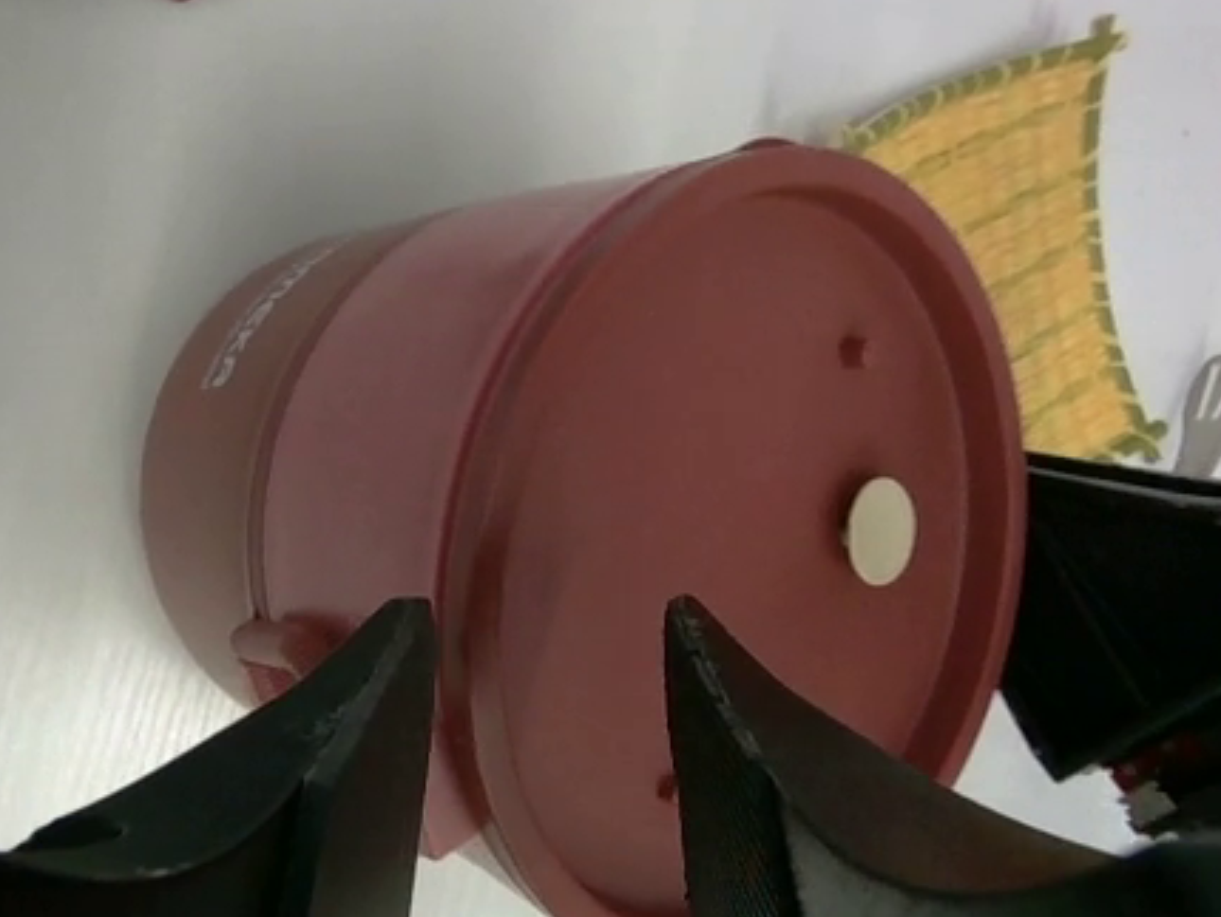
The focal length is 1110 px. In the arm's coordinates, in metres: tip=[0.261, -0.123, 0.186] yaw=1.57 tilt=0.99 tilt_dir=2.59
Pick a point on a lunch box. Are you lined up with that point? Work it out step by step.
Lunch box: at (549, 424)
Going straight down, the gripper lands at: (494, 612)
Offset right in the picture ~ 0.011 m
Offset up in the picture ~ 0.027 m
Picture right, in the arm's axes = (cos(yaw), sin(yaw)) = (cos(1.57), sin(1.57)) = (0.001, 1.000)
Picture up, in the arm's axes = (-sin(yaw), cos(yaw)) = (-1.000, 0.001)
Move = offset right * picture right + offset up * picture up = 0.011 * (0.001, 1.000) + 0.027 * (-1.000, 0.001) = (-0.027, 0.011) m
New position = tip + move = (0.261, -0.123) + (-0.027, 0.011) = (0.234, -0.112) m
Length of the move = sqrt((-0.027)**2 + 0.011**2) = 0.029 m
Lined up (within 0.02 m)? 0.029 >= 0.02, so no
